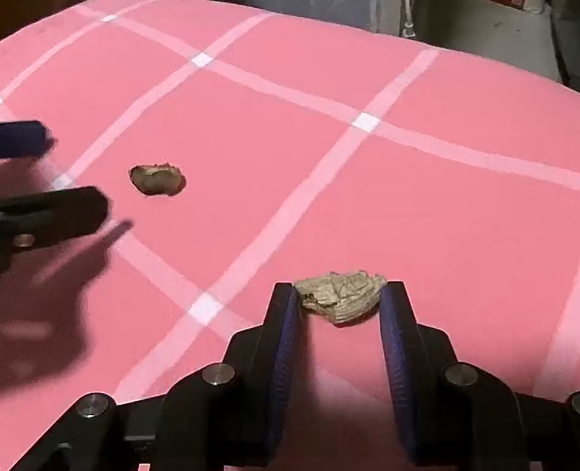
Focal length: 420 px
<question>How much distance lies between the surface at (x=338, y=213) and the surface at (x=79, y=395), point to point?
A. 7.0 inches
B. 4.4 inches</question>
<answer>B.</answer>
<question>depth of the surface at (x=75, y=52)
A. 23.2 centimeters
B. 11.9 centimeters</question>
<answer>A.</answer>
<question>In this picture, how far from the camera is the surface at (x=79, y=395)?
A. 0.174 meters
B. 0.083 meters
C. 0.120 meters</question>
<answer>C.</answer>
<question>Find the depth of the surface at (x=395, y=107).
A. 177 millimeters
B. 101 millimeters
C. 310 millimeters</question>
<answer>A.</answer>
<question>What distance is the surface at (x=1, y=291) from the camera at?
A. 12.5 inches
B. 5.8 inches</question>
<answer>B.</answer>
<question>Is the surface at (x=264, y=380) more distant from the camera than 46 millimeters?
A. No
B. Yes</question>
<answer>B.</answer>
